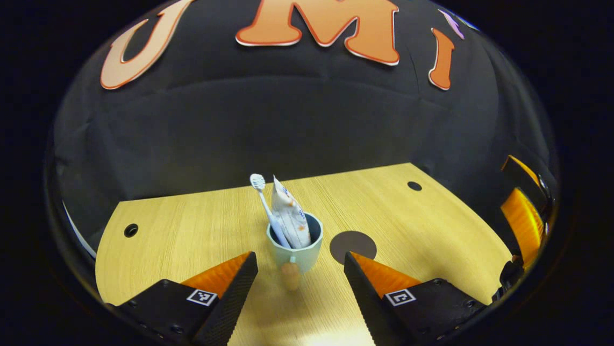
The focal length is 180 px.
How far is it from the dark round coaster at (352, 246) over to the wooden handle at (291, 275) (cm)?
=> Approx. 17.7 centimeters
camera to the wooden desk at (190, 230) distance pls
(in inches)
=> Approx. 12.5 inches
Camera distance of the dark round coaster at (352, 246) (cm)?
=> Approx. 31.4 centimeters
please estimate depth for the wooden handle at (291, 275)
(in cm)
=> Approx. 18.0 centimeters
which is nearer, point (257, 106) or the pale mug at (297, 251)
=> The pale mug at (297, 251)
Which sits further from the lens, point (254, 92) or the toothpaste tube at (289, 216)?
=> Point (254, 92)
